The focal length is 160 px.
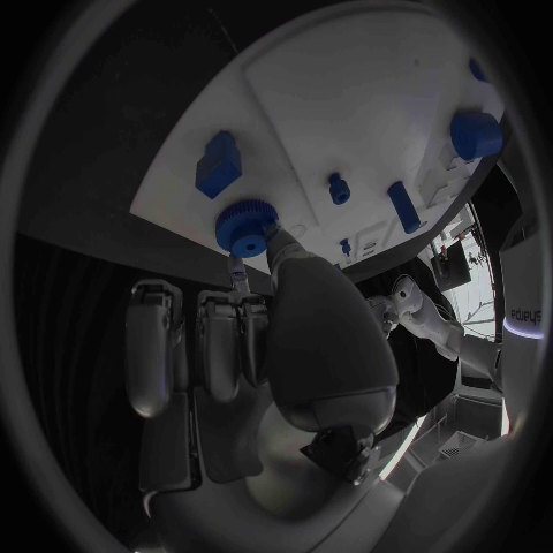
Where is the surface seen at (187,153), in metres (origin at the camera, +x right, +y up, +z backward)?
(-0.051, 0.059, -0.074)

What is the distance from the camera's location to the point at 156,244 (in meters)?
0.140

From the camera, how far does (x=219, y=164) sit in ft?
0.201

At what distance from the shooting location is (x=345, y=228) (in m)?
0.194

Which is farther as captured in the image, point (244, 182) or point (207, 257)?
point (207, 257)

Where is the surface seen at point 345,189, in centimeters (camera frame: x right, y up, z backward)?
(4.8, 4.6, -8.9)

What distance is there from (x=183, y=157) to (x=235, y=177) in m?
0.041

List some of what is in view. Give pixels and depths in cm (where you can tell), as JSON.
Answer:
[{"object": "blue block", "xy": [216, 161], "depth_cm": 6.3}, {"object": "wheel", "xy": [245, 226], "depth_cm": 12.5}, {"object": "board", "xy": [334, 92]}]

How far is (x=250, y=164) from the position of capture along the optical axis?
9.2cm

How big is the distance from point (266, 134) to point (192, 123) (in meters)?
0.042

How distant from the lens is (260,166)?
3.77 inches

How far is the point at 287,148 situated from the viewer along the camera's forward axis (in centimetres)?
7.3

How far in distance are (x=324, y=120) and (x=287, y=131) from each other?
0.020 meters

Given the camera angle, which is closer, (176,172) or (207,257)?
(176,172)

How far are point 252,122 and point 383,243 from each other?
0.311m

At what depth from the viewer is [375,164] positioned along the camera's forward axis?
0.087 meters

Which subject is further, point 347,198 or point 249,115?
point 347,198

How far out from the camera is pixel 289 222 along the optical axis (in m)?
0.160
